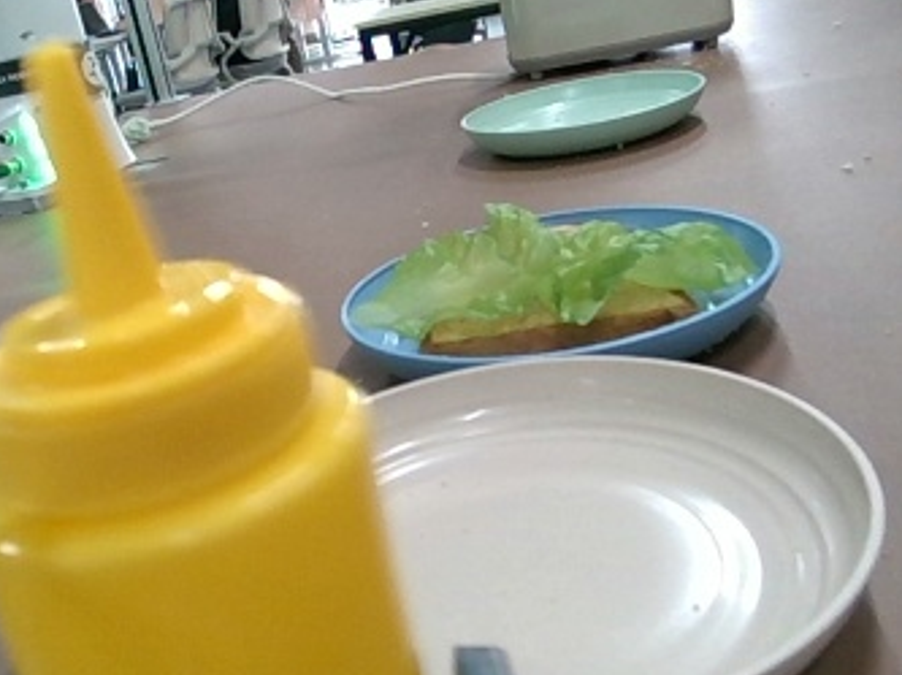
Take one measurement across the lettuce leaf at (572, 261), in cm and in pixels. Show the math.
Actual span: about 15.2 cm
Edges: (393, 276), (741, 247)
Apparent span = sqrt((741 - 393)^2 + (276 - 247)^2) = 349 px
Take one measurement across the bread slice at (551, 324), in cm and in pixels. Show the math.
Actual span: about 11.1 cm
Edges: (424, 350), (687, 297)
Apparent span = sqrt((687 - 424)^2 + (350 - 297)^2) = 268 px
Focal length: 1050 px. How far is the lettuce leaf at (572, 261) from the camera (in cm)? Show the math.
Depth = focal length * actual span / apparent span = 1050 * 15.2 / 349 = 45.7 cm
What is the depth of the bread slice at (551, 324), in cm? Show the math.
Depth = focal length * actual span / apparent span = 1050 * 11.1 / 268 = 43.5 cm
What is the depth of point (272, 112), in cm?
138.1
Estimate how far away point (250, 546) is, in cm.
9.8
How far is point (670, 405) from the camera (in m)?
0.355
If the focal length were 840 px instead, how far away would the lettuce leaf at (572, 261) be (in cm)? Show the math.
Depth = focal length * actual span / apparent span = 840 * 15.2 / 349 = 36.6 cm
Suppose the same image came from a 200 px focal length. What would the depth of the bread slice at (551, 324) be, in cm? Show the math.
Depth = focal length * actual span / apparent span = 200 * 11.1 / 268 = 8.3 cm
